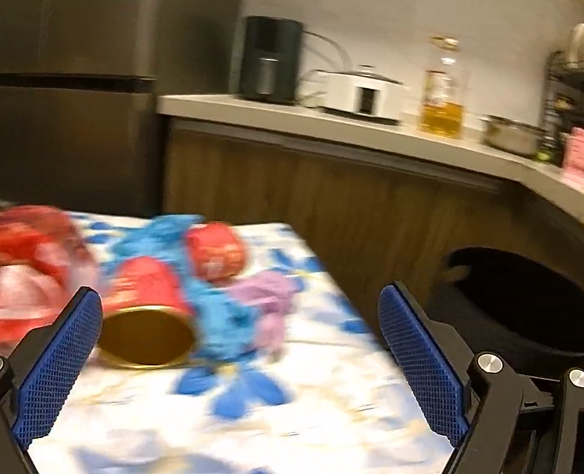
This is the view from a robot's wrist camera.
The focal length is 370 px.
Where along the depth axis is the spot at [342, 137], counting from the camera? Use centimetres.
84.8 cm.

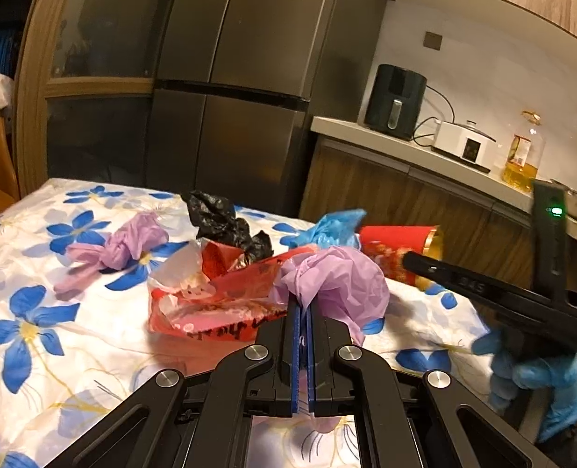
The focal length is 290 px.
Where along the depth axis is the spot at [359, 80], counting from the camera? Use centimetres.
111.8 cm.

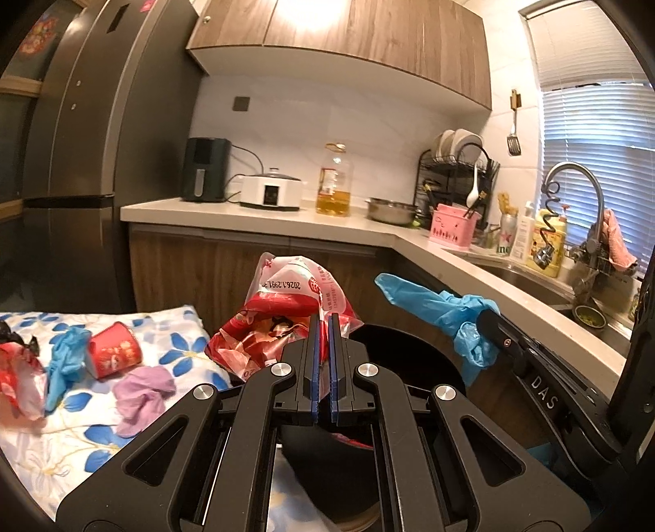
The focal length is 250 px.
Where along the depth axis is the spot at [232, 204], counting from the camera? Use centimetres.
103.7 cm.

